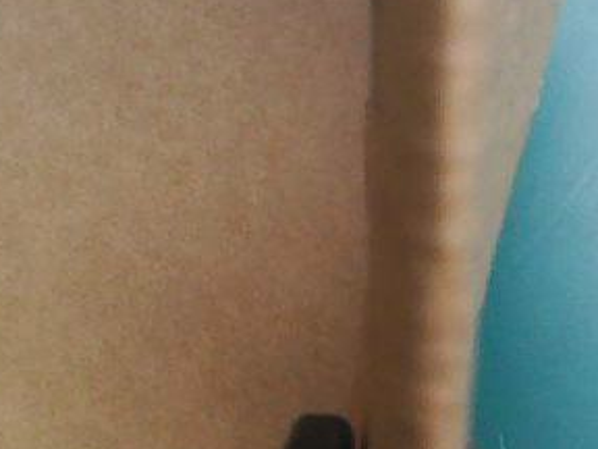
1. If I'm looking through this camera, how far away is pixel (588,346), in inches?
9.3 inches
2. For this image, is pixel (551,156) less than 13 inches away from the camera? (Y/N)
Y
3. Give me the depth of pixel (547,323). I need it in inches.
9.4 inches
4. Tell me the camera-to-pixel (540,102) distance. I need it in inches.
9.5 inches
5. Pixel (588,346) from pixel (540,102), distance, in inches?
2.3 inches
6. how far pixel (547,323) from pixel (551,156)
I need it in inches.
1.5 inches
